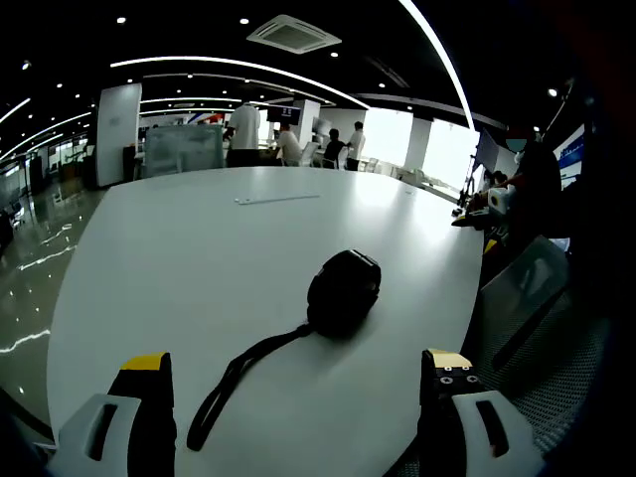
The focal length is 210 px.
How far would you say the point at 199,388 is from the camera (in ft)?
0.47

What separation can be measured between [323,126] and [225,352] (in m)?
6.19

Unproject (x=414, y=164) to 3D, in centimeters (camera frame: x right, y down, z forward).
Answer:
(293.5, -238.6, 493.5)

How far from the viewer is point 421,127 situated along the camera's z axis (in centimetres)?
448.4

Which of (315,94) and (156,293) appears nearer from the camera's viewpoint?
(156,293)

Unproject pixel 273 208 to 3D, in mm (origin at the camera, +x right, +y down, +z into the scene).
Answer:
(-93, -116, 558)

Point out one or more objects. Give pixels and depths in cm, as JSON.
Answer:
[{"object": "tape measure", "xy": [345, 292], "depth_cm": 20.1}]

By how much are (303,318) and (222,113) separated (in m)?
7.35

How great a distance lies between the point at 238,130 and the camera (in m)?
2.43

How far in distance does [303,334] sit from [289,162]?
10.985 feet

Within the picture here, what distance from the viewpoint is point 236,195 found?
0.62m

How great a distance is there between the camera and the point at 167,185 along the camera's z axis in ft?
2.14

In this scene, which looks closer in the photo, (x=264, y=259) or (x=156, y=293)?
(x=156, y=293)

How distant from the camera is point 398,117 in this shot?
478.5 cm

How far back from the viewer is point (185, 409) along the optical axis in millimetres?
120

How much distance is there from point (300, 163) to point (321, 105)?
14.470 feet

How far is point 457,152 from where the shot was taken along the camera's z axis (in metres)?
3.95

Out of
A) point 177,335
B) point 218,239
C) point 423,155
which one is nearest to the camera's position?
point 177,335
